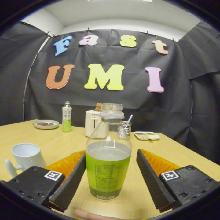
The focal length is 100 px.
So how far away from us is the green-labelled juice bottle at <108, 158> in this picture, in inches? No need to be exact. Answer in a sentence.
Measured from the camera, the green-labelled juice bottle at <108, 158> is 4 in away.
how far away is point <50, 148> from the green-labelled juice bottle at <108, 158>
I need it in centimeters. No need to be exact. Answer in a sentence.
A string stretched from the green-labelled juice bottle at <108, 158> to point <50, 148> would measure 34 cm.
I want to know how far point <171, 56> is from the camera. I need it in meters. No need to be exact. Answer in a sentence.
From the viewpoint of this photo, point <171, 56> is 0.79 m away.
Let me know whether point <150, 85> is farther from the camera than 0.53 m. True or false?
true
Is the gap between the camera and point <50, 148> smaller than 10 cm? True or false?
false
